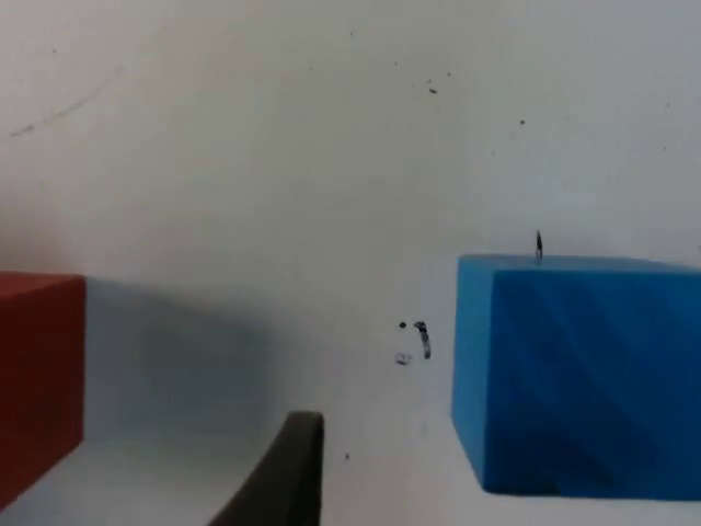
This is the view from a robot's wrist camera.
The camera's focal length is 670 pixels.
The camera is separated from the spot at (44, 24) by 8 in.
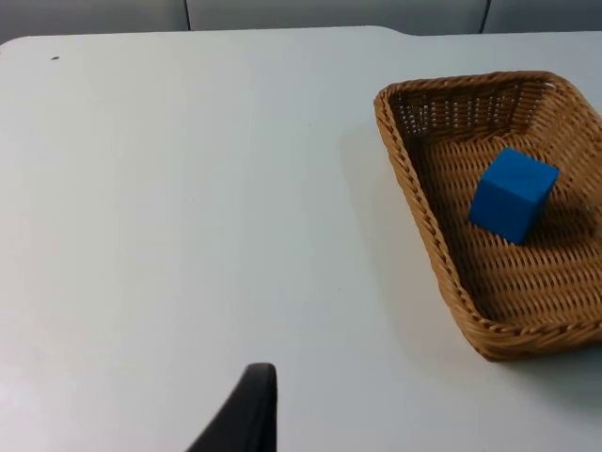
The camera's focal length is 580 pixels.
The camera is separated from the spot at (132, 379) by 17 in.
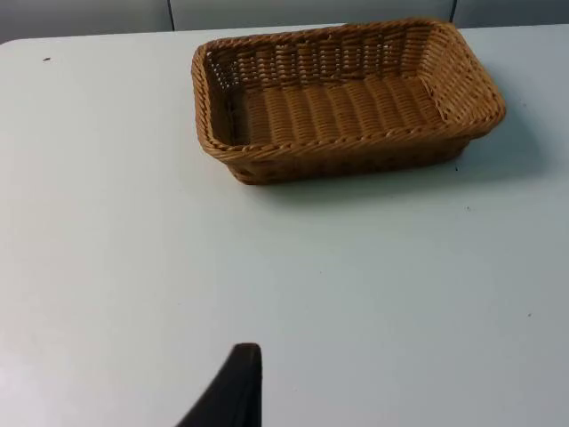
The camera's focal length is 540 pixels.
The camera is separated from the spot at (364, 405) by 16 in.
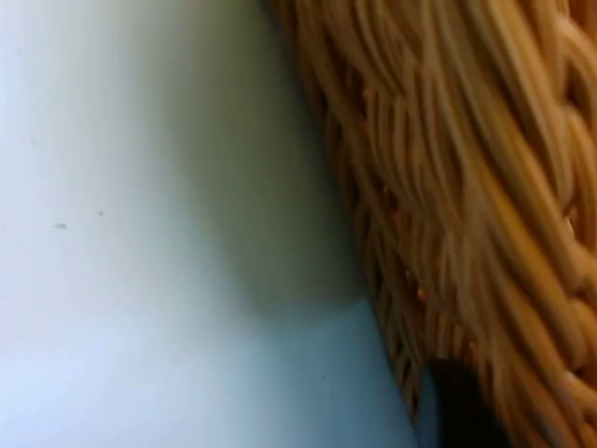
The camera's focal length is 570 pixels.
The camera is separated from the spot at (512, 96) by 3 in.
